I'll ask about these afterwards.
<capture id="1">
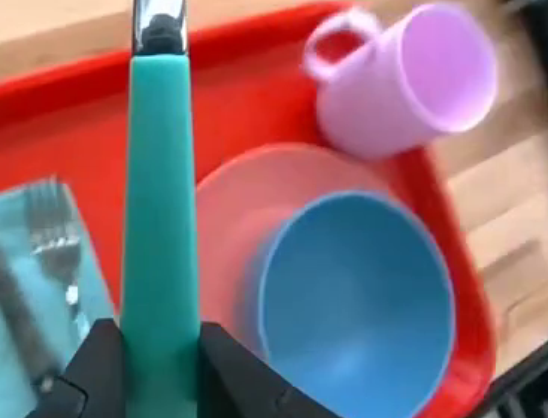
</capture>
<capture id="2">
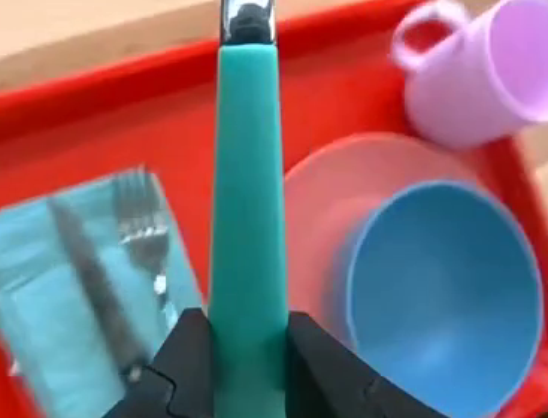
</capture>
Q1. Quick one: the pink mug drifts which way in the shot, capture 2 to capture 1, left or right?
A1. left

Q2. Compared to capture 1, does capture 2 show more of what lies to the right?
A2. no

